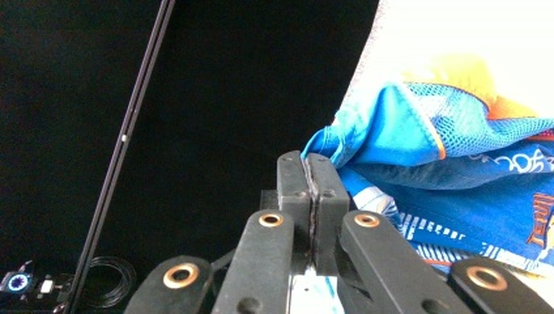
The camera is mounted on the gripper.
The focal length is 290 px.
Estimate the distance from the camera to pixel (229, 147). Measure in m. I'd estimate 1.184 m.
Please identify which of pixel (242, 166) and pixel (131, 105) is nearest the camera. The closer one is pixel (131, 105).
Estimate the distance that separates pixel (131, 105) and pixel (229, 147). Measure in m. Roughly 0.393 m in a straight line.
Need depth of pixel (45, 183) from the camera. Measure in m. About 0.994 m from the camera.
What's the z-distance of pixel (171, 47) from the camera (m)? Around 0.990 m.
How far does pixel (220, 187) lie from the point of view of this shot (m)? The depth is 1.238 m.
Where along the depth axis is pixel (75, 228), counting from the camera (m)? Somewhere near 1.077 m.
